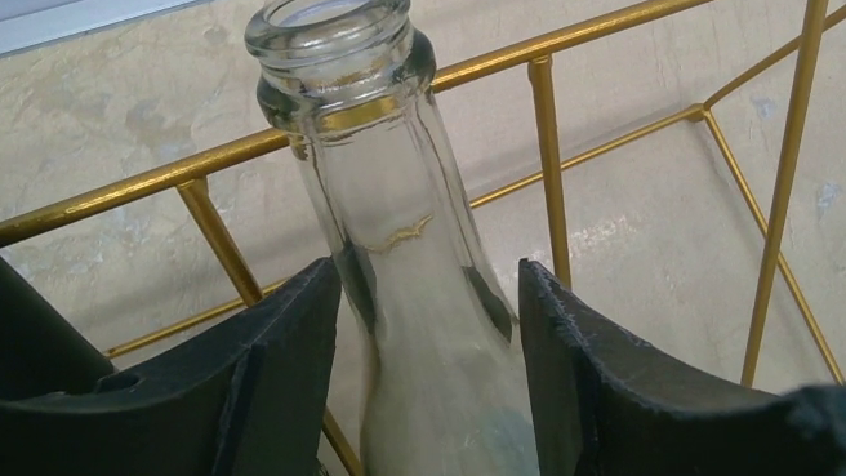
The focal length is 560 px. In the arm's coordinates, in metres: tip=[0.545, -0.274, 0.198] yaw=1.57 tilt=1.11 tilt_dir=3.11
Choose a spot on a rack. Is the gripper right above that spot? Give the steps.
Rack: at (185, 174)
Where the gripper would land: (427, 269)
Offset right in the image ≈ -0.052 m
Offset up in the image ≈ 0.015 m
Image right, in the arm's axes = (cos(yaw), sin(yaw)) = (cos(1.57), sin(1.57)) = (0.001, 1.000)
Image up, in the arm's axes = (-sin(yaw), cos(yaw)) = (-1.000, 0.001)
Move = offset right × image right + offset up × image up = -0.052 × (0.001, 1.000) + 0.015 × (-1.000, 0.001) = (-0.015, -0.052) m
New position = tip + move = (0.545, -0.274) + (-0.015, -0.052) = (0.530, -0.326) m
Distance to move = √((-0.015)² + (-0.052)²) = 0.054 m
Lined up (within 0.02 m)? 0.054 ≥ 0.02, so no
